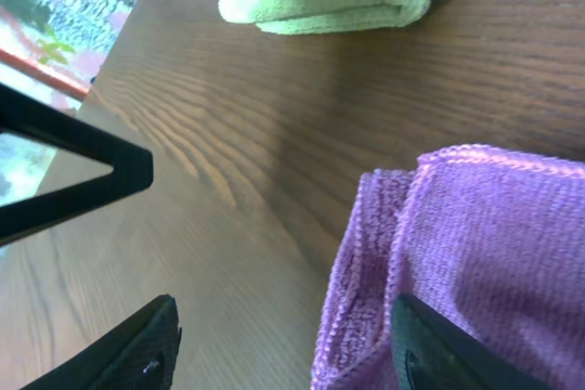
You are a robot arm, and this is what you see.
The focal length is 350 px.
Is the purple cloth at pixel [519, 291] less than 3 centimetres from the gripper's fingertips? (Y/N)
Answer:
N.
